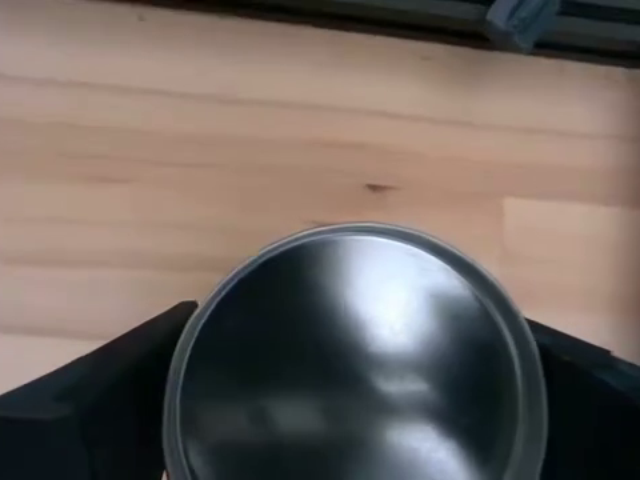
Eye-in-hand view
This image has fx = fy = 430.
**Question:** What distance lies between the dull metal lid located at (356, 350) and the tips of the gripper?
**Answer:** around 1.0 inches

